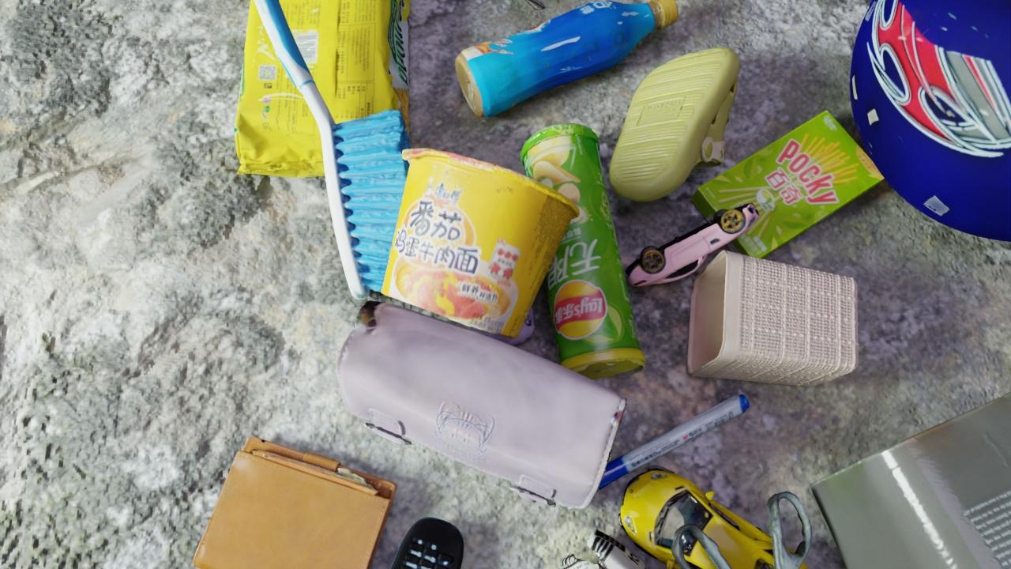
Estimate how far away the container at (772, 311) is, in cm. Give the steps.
Edge pixels: (689, 318), (857, 318)
Physical size across the view ≈ 13.8 cm
Apparent size = 857 - 689 = 168 px
Focal length ≈ 720 px
Depth = focal length * physical size / apparent size = 720 * 13.8 / 168 = 59.1 cm
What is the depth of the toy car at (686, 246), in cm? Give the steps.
Edge pixels: (627, 282), (758, 215)
Physical size across the view ≈ 12.6 cm
Apparent size = sqrt((758 - 627)^2 + (282 - 215)^2) = 147 px
Depth = focal length * physical size / apparent size = 720 * 12.6 / 147 = 61.7 cm
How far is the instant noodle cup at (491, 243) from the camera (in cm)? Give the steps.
Edge pixels: (402, 157), (578, 215)
Physical size across the view ≈ 14.0 cm
Apparent size = sqrt((578 - 402)^2 + (215 - 157)^2) = 185 px
Depth = focal length * physical size / apparent size = 720 * 14.0 / 185 = 54.5 cm
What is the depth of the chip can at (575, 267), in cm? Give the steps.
Edge pixels: (554, 125), (607, 377)
Physical size across the view ≈ 22.0 cm
Apparent size = sqrt((607 - 554)^2 + (377 - 125)^2) = 258 px
Depth = focal length * physical size / apparent size = 720 * 22.0 / 258 = 61.4 cm
